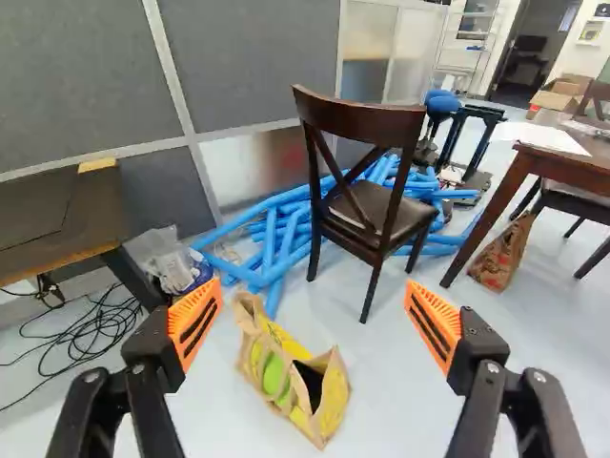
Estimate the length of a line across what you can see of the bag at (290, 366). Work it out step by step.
Physical span ~ 47.0 cm
Edges: (235, 320), (344, 411)
Apparent span = sqrt((344 - 235)**2 + (411 - 320)**2) = 142 px
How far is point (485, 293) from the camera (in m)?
1.214
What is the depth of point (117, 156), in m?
0.931
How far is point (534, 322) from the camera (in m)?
1.085
